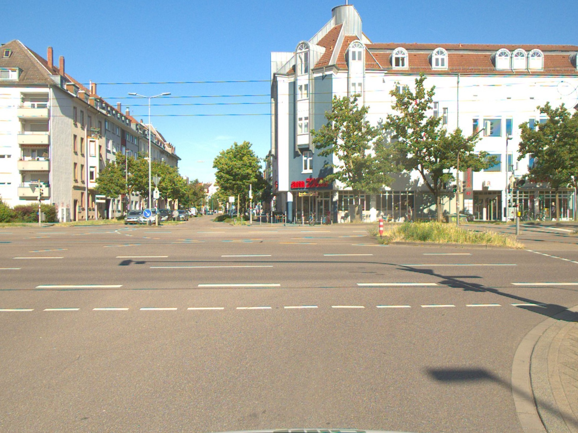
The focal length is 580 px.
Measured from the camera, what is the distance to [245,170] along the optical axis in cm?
7029

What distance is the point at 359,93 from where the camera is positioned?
2172 inches

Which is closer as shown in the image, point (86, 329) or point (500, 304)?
point (86, 329)

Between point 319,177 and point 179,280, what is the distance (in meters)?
43.8

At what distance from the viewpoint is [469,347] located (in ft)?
20.7

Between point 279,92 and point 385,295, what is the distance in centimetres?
4899

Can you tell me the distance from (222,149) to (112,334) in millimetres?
71529

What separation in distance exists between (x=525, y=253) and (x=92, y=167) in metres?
67.2

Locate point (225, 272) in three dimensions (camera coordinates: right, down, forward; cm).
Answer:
(-139, 118, 1286)

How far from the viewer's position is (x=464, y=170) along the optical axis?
47901mm

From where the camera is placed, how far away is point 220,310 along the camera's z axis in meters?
8.38

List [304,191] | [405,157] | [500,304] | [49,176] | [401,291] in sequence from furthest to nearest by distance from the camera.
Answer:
[49,176]
[304,191]
[405,157]
[401,291]
[500,304]

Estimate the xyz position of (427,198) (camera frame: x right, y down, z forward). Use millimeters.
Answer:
(13429, -1660, 56744)

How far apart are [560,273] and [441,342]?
289 inches

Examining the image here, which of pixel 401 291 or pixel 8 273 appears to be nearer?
pixel 401 291

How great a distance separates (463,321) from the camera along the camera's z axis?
24.8ft

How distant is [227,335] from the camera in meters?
6.95

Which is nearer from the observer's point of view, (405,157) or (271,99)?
(405,157)

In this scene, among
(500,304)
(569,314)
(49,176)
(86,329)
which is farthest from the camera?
(49,176)

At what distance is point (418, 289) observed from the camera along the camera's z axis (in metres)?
10.3

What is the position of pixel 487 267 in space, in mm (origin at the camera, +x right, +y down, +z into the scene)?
(4665, 1139, 13687)

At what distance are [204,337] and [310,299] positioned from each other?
2875mm

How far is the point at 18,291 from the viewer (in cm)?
1035
